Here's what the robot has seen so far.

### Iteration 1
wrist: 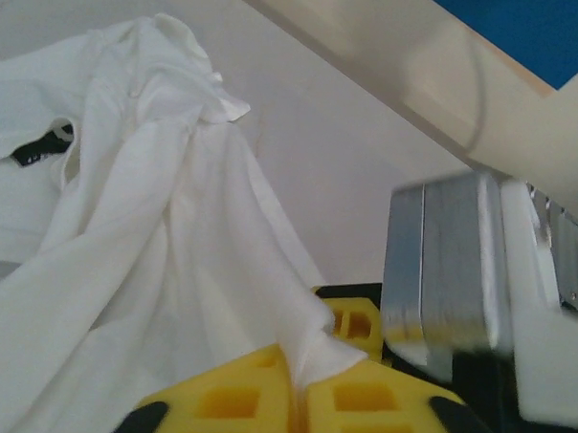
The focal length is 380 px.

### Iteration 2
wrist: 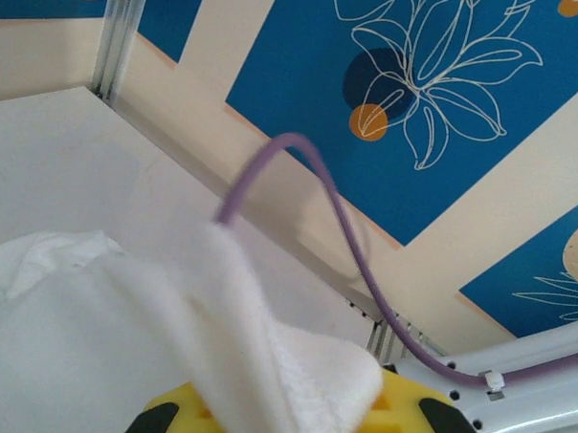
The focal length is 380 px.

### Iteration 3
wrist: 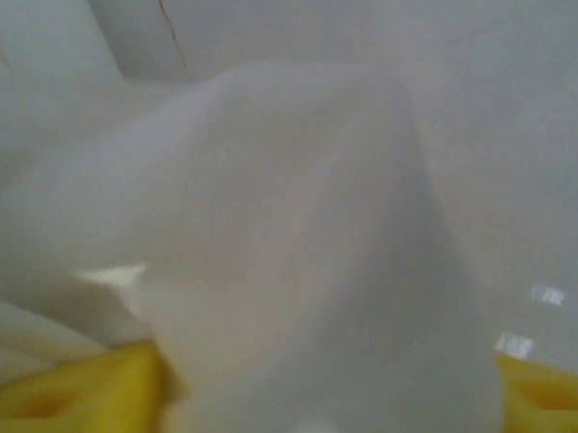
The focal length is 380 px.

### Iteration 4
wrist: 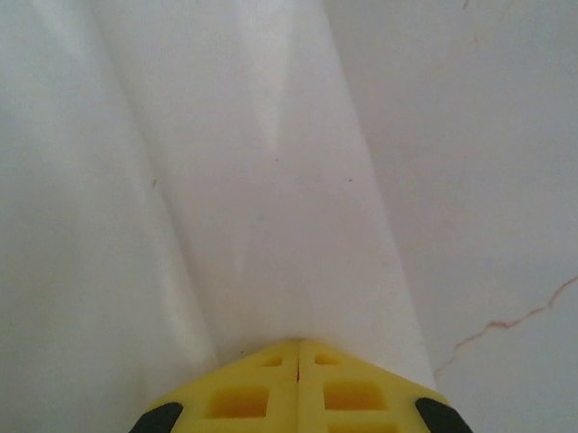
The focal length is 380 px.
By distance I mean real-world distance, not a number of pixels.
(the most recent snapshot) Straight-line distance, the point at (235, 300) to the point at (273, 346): 1.4 centimetres.
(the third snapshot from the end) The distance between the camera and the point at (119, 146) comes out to 64.9 centimetres.
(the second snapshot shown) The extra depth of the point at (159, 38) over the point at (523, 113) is 16.7 centimetres.
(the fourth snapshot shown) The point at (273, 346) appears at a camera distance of 8.7 centimetres.
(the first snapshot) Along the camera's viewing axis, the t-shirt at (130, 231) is 26.2 centimetres out.
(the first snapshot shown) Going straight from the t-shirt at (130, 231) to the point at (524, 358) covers 24.8 centimetres.
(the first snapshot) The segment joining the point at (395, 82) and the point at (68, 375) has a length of 57.0 centimetres.
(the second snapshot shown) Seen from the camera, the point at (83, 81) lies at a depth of 71.0 centimetres.
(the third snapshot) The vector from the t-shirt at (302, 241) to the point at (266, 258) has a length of 1.0 centimetres.
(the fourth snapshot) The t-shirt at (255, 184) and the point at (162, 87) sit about 3.2 centimetres from each other.
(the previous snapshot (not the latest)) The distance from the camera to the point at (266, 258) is 9.3 centimetres.
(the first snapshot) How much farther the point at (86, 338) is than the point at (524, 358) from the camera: 15.8 centimetres.
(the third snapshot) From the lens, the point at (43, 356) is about 7.5 centimetres away.
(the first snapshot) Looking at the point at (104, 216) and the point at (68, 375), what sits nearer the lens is the point at (68, 375).
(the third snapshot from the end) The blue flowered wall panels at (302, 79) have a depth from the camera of 60.7 centimetres.
